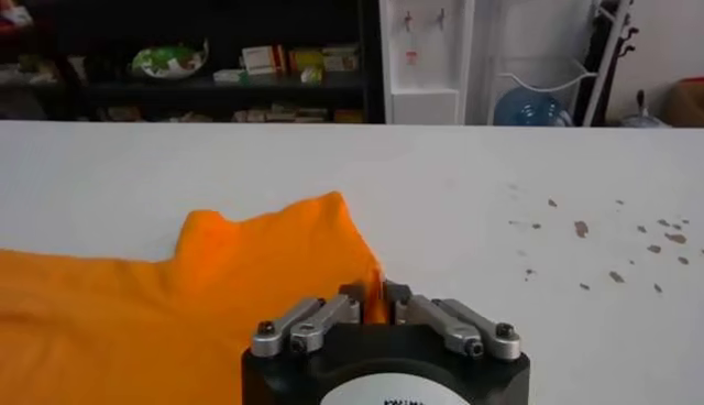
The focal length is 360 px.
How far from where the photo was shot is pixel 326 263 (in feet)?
0.866

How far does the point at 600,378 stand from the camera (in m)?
0.175

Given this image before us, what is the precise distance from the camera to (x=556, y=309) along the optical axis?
0.205 metres

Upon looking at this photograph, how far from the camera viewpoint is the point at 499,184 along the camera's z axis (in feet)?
0.984

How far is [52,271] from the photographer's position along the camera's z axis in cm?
26.5

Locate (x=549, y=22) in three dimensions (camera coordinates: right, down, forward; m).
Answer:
(0.765, -0.717, 1.414)

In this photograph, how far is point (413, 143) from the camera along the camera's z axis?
0.367 meters

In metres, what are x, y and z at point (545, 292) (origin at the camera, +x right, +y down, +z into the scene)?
(0.113, 0.053, 0.215)

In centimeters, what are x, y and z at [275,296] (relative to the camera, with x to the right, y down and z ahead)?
(-5.6, 6.4, 25.0)

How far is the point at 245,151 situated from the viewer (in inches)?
15.37

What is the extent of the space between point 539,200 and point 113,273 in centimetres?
32.3

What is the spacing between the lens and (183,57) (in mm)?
1649

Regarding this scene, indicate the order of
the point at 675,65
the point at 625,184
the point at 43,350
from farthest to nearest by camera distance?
1. the point at 675,65
2. the point at 625,184
3. the point at 43,350

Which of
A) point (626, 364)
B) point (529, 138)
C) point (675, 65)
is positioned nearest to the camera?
point (626, 364)

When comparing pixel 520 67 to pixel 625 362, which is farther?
pixel 520 67

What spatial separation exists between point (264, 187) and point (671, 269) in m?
0.304

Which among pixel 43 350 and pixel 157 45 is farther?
pixel 157 45

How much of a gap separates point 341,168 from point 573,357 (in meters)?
0.232

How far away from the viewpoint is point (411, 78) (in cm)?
131.6

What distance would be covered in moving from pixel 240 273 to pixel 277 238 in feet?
0.123

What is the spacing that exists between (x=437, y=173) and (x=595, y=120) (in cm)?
144.9

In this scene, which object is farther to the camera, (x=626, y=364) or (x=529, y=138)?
(x=529, y=138)

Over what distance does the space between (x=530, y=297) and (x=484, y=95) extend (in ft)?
5.012
